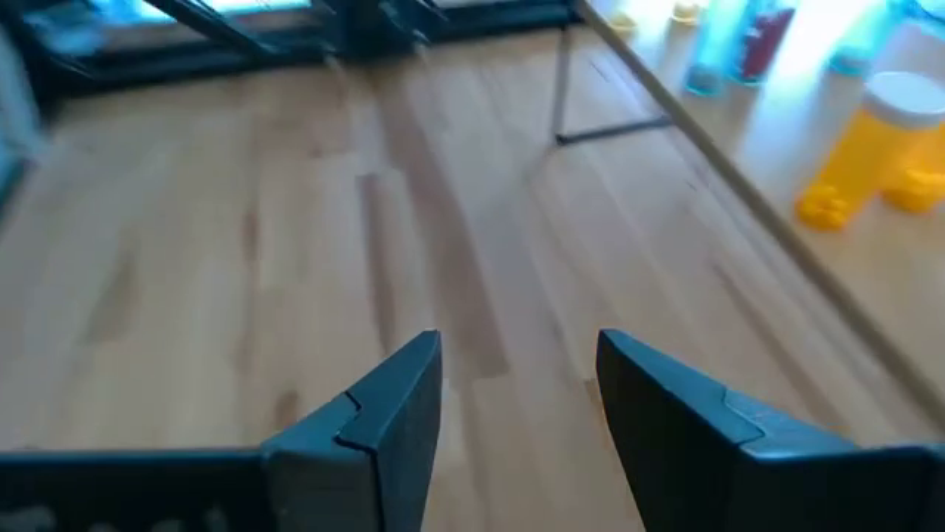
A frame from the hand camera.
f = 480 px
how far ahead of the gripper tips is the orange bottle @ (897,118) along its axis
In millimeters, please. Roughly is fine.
approximately 80 mm
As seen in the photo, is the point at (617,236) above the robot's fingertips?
yes
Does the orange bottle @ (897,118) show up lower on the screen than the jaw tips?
no
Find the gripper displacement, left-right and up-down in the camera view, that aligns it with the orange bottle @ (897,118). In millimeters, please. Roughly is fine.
right by 136 mm, up by 46 mm
